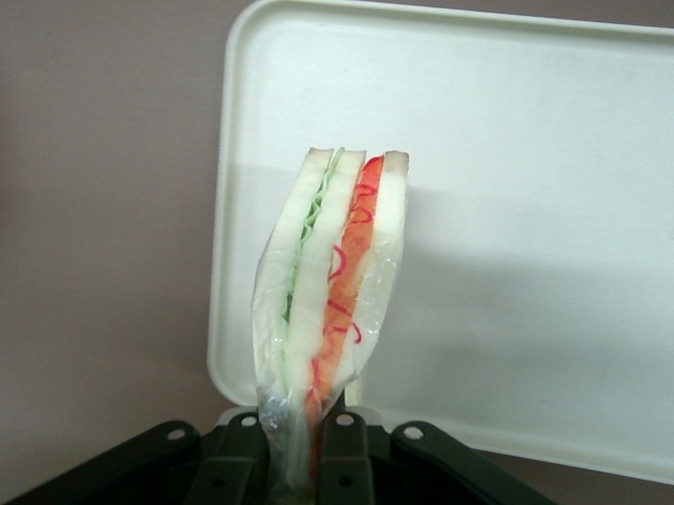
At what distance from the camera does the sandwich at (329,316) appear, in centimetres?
13.4 centimetres

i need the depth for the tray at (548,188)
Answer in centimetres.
24.7 centimetres

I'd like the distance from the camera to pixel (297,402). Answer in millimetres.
119 millimetres

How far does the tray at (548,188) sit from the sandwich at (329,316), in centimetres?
18.2 centimetres

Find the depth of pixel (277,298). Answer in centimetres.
13.6 centimetres

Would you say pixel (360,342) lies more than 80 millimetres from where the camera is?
yes

